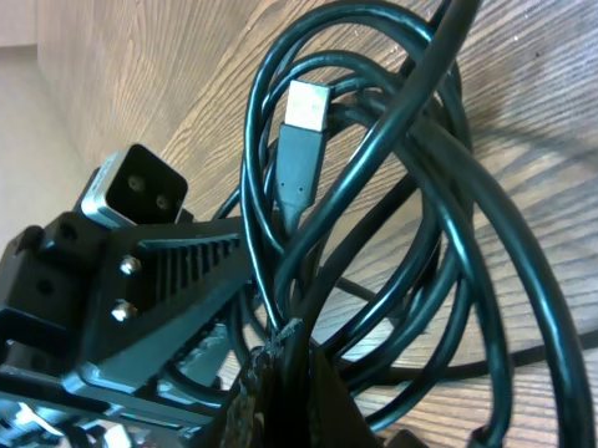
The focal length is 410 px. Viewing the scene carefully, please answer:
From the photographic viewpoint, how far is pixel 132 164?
20.8 centimetres

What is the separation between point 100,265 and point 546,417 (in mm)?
254

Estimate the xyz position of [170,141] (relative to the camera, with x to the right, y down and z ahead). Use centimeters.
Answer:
(-15.5, -10.0, 48.7)

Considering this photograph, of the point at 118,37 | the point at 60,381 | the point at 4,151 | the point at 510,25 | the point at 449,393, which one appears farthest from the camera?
the point at 4,151

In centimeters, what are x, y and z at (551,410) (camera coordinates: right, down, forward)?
(14.4, 10.7, 22.9)

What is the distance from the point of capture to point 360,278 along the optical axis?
0.31 m

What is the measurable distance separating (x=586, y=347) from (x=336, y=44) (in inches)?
8.55

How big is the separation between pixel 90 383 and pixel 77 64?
0.67 meters

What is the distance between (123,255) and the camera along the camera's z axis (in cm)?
15.9

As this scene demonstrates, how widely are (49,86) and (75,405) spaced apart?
0.93 m

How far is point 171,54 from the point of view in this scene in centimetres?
40.6

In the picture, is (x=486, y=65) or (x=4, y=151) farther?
(x=4, y=151)

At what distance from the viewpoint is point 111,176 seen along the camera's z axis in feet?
0.66

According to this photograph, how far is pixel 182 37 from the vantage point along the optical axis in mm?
378

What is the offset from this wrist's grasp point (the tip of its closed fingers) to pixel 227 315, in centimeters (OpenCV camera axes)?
(-2.6, -0.1, 5.2)

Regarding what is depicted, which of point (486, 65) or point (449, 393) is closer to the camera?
point (486, 65)

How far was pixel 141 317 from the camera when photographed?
0.14m

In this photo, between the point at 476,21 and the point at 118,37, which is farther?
the point at 118,37

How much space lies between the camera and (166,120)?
0.47m

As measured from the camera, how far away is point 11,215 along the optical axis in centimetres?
78.1

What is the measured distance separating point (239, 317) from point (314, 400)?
0.08m

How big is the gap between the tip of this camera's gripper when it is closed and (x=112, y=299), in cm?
8.5

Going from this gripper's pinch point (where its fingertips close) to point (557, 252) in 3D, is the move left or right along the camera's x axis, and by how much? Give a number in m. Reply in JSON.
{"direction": "right", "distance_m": 0.126}

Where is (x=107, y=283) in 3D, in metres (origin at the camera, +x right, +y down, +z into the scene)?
(-0.072, 0.022, 0.152)

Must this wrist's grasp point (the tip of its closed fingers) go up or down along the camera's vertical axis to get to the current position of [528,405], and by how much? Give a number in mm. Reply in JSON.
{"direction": "down", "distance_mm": 74}

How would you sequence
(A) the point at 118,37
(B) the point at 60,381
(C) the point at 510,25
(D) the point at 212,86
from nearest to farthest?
1. (B) the point at 60,381
2. (C) the point at 510,25
3. (D) the point at 212,86
4. (A) the point at 118,37

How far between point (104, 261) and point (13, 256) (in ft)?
0.10
